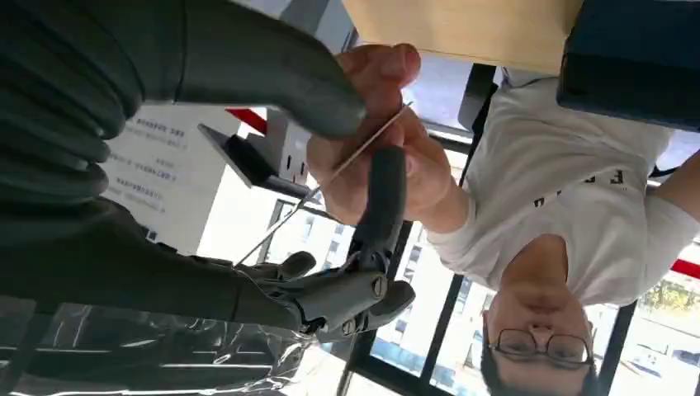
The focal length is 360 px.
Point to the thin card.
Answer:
[350, 159]

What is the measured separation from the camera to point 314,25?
3.852ft

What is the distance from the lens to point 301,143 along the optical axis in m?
1.140

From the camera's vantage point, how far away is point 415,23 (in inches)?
19.39
